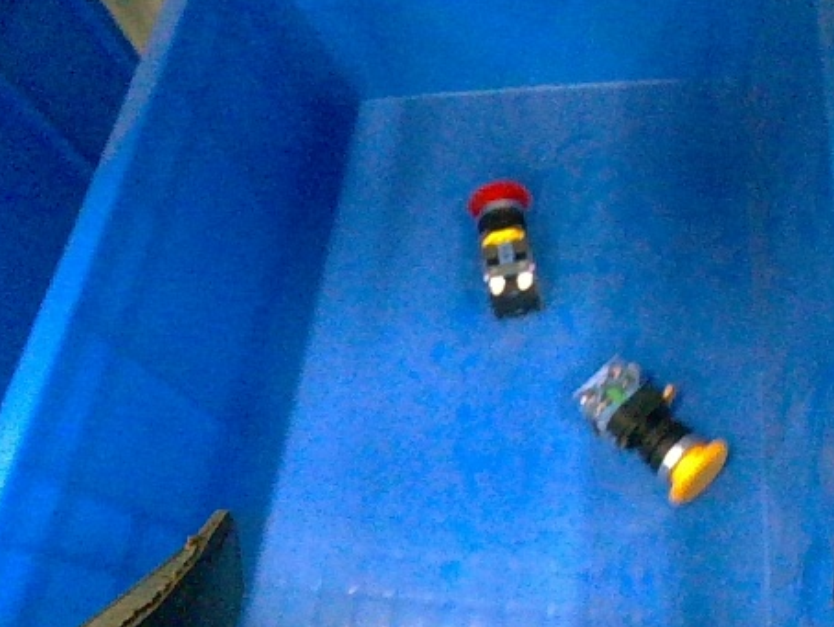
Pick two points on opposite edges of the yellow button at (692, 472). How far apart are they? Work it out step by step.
True span ≈ 3.8 cm
Edge pixels: (669, 496), (724, 441)
Span in pixels = √((724 - 669)² + (496 - 441)²) = 78 px
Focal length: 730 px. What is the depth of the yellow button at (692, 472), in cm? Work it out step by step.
Depth = focal length · true span / span in pixels = 730 · 3.8 / 78 = 35.6 cm
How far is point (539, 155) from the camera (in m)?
0.50
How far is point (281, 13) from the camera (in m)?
0.48
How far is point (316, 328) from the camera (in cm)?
48.0
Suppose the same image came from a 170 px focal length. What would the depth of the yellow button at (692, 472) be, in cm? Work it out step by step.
Depth = focal length · true span / span in pixels = 170 · 3.8 / 78 = 8.3 cm
